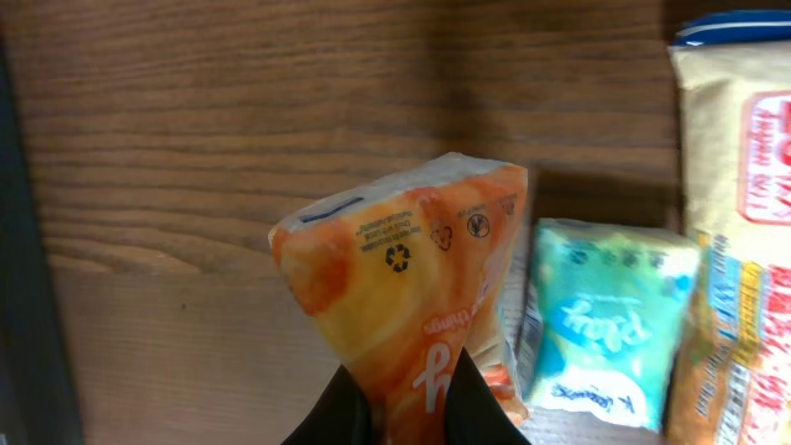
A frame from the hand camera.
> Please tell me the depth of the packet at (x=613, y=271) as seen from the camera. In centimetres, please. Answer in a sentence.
The range from the camera to the packet at (x=613, y=271) is 13.5 cm.
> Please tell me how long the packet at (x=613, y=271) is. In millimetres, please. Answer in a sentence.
The true length of the packet at (x=613, y=271), not its pixel size, is 69 mm.
